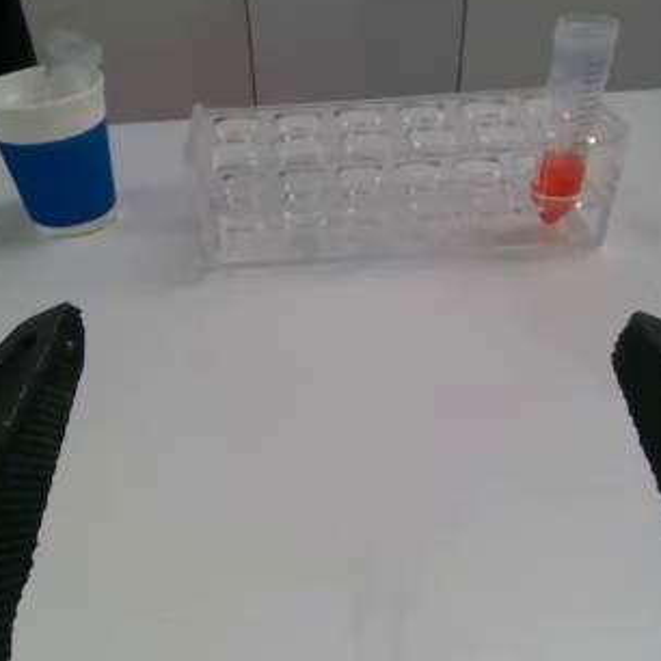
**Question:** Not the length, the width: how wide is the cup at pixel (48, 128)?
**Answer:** 6 cm

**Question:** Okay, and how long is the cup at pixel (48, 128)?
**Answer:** 11 cm

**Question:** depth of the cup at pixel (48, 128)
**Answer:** 41 cm

